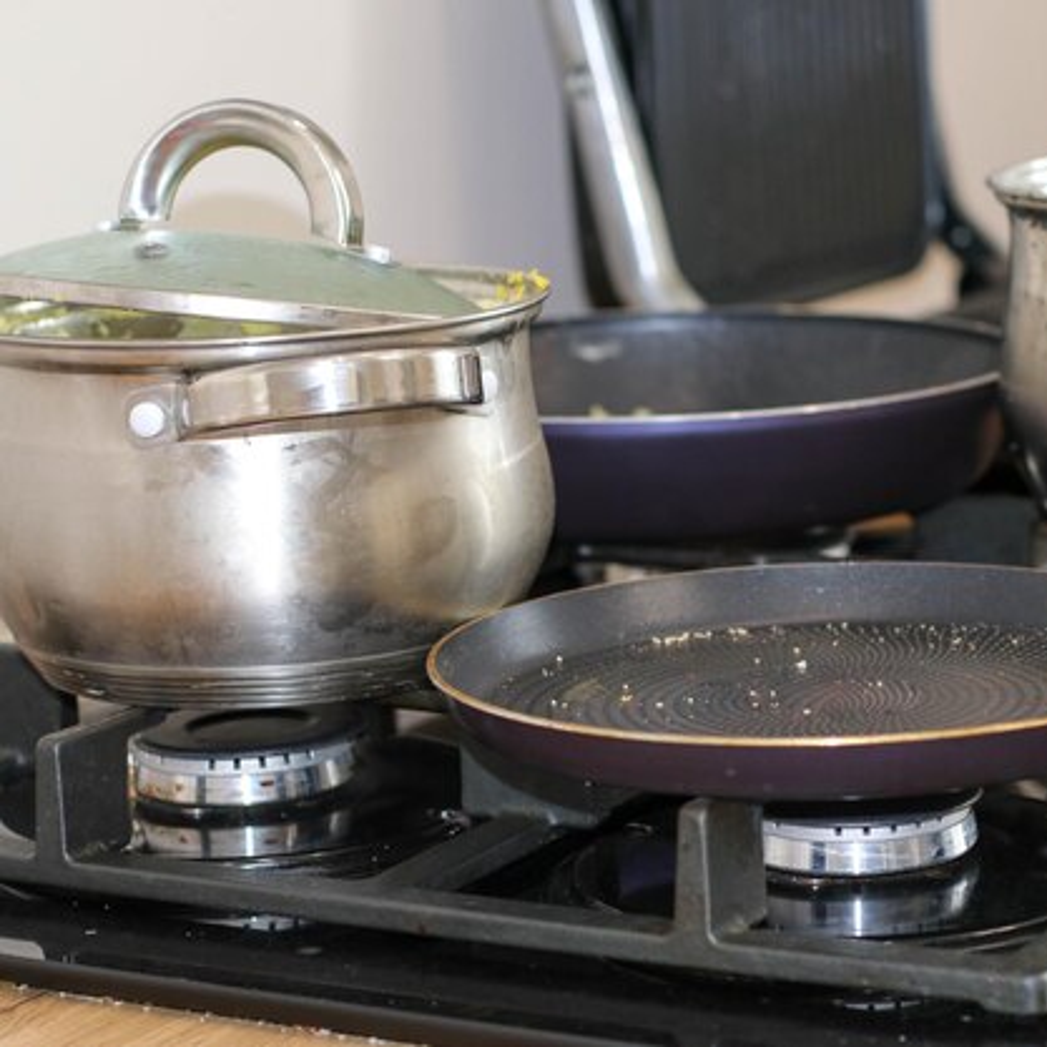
**Question:** Estimate the camera's range to the pot handle at 307,392. (Unit: m)
**Answer:** 1.23 meters.

**Question:** Determine the distance from the pan rim at 834,741 to the dark frying pan at 757,423. (Unit: m)
**Answer:** 0.37 meters.

**Question:** At what distance from the camera does the dark frying pan at 757,423 appear? (Unit: m)
**Answer:** 1.51 meters.

**Question:** Which one is deeper in the image, the spot at pixel 691,450 or the spot at pixel 493,869?
**Answer:** The spot at pixel 691,450.

**Question:** From this vantage point, how far off is the spot at pixel 1033,350? (Unit: m)
**Answer:** 1.52 meters.

